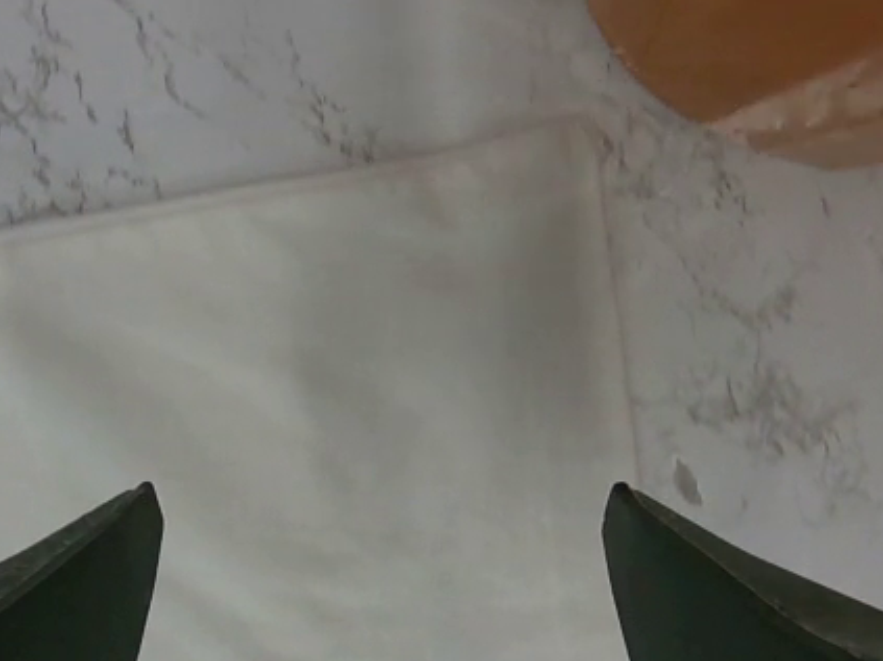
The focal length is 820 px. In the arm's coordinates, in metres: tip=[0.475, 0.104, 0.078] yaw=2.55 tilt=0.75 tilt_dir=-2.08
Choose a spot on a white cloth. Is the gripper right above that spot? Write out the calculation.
White cloth: at (358, 380)
Spot straight below the gripper: (399, 450)
Gap right in the picture ≈ -0.011 m
Gap up in the picture ≈ 0.018 m
Picture right, in the arm's axes = (cos(yaw), sin(yaw)) = (cos(2.55), sin(2.55)) = (-0.830, 0.558)
Picture up, in the arm's axes = (-sin(yaw), cos(yaw)) = (-0.558, -0.830)
Move = gap right × picture right + gap up × picture up = -0.011 × (-0.830, 0.558) + 0.018 × (-0.558, -0.830) = (-0.001, -0.021) m
Target = tip + move = (0.475, 0.104) + (-0.001, -0.021) = (0.474, 0.083) m
Length of the move = √((-0.001)² + (-0.021)²) = 0.021 m
Lined up (within 0.02 m)? 0.021 ≥ 0.02, so no
